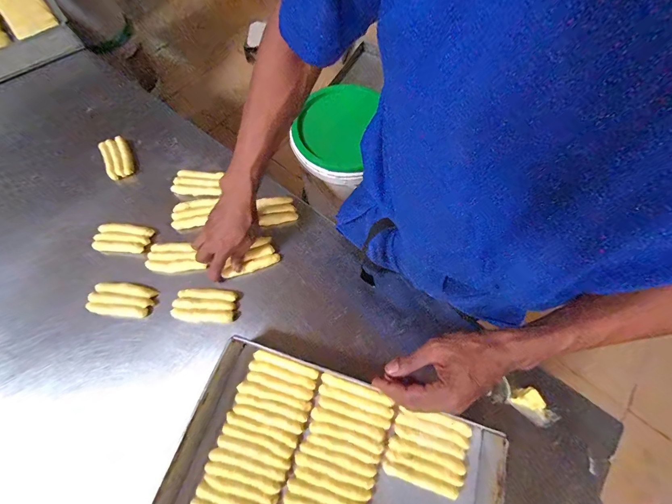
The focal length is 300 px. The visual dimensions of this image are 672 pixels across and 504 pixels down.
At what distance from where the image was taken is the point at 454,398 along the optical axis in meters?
0.314

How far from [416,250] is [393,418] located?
25.9 cm

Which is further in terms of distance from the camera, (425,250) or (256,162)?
(256,162)

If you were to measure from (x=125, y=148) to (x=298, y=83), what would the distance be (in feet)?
1.554

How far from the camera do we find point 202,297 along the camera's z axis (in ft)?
1.711

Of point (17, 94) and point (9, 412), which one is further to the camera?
point (17, 94)

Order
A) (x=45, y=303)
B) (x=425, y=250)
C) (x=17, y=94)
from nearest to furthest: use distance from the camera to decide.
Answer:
(x=425, y=250) < (x=45, y=303) < (x=17, y=94)

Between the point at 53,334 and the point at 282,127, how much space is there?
522 mm

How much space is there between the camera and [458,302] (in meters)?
0.355

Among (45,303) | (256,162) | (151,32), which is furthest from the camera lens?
(45,303)

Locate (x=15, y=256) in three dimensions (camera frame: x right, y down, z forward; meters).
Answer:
(-0.590, 0.009, 0.556)

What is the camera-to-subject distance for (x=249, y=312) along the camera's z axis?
52.7 centimetres

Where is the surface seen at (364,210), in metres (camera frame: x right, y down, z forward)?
(0.041, -0.059, 0.430)

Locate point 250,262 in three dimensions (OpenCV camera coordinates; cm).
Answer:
(-15.4, 1.9, 54.3)

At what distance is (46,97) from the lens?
2.642ft

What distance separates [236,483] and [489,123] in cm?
56.5

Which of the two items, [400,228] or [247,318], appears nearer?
[400,228]

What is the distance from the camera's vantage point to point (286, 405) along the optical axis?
0.457m

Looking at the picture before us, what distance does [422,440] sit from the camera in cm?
43.8

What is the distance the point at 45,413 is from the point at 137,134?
0.552 metres

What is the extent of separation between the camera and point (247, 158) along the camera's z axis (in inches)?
16.84

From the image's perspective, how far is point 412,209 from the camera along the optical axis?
1.302 ft

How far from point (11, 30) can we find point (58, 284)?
83.3cm
